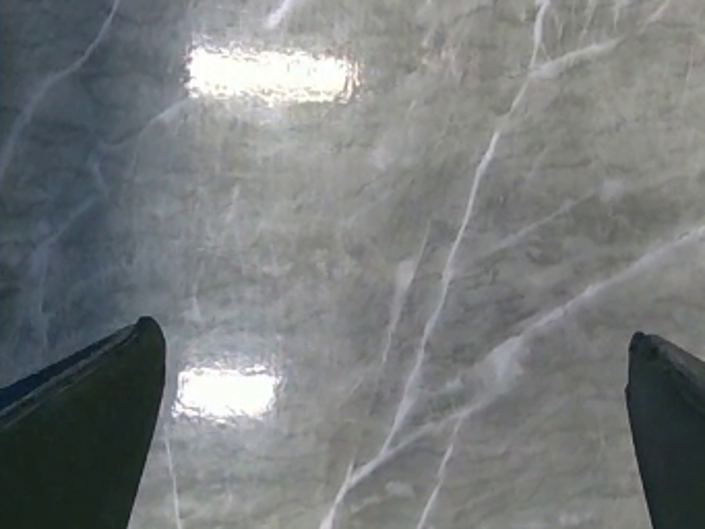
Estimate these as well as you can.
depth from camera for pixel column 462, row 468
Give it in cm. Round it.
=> 27
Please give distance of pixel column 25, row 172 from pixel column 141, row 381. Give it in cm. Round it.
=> 14
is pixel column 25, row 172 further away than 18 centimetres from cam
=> Yes
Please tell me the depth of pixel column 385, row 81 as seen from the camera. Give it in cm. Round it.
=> 25
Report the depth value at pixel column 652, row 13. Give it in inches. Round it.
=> 10
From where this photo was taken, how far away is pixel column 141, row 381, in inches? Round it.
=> 6
